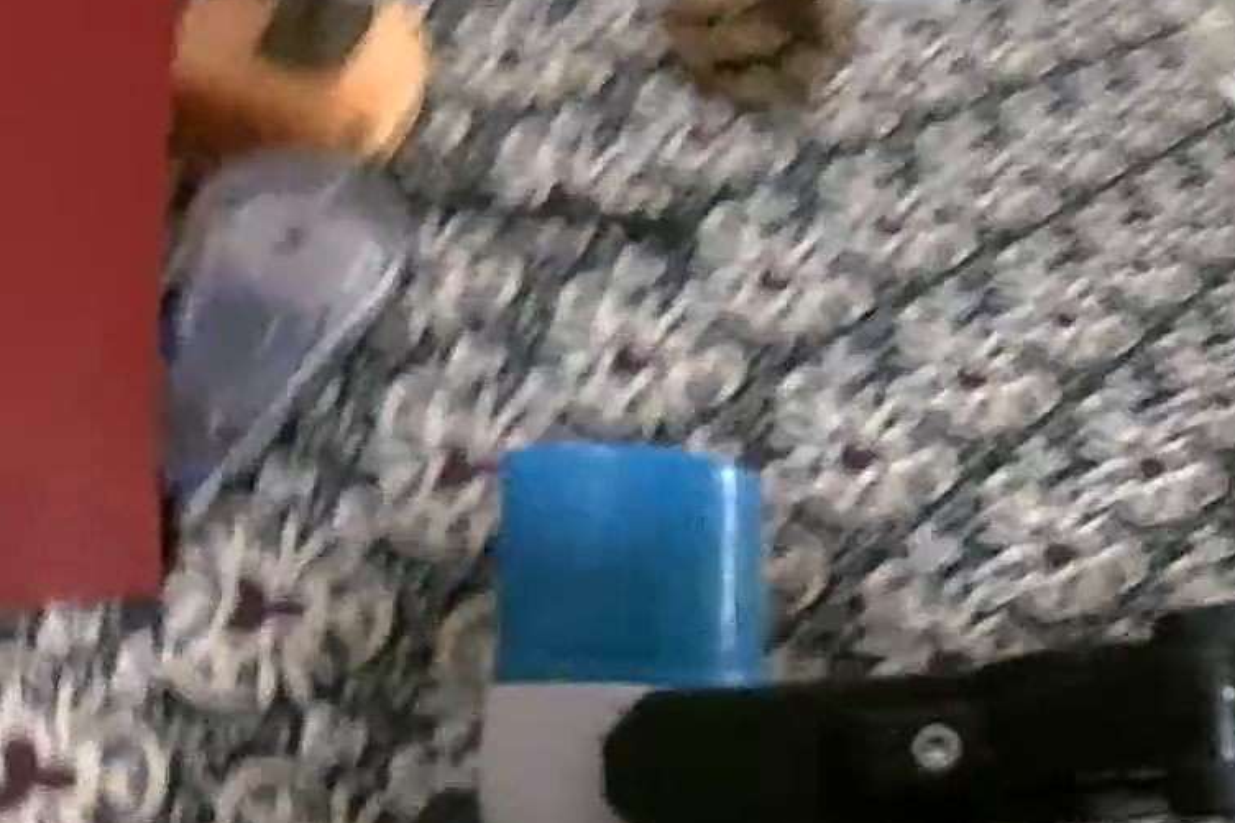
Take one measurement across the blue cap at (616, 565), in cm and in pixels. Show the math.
Physical size ≈ 3.5 cm
Opposite edges: (495, 565), (761, 565)
Size in the image = 761 - 495 = 266 px
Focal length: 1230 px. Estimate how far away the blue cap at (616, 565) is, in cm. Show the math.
Depth = focal length * physical size / size in the image = 1230 * 3.5 / 266 = 16.2 cm
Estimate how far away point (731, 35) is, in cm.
29.7
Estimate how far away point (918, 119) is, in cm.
35.6
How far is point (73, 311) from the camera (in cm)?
13.0
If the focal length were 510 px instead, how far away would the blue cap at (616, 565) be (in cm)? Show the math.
Depth = focal length * physical size / size in the image = 510 * 3.5 / 266 = 6.7 cm
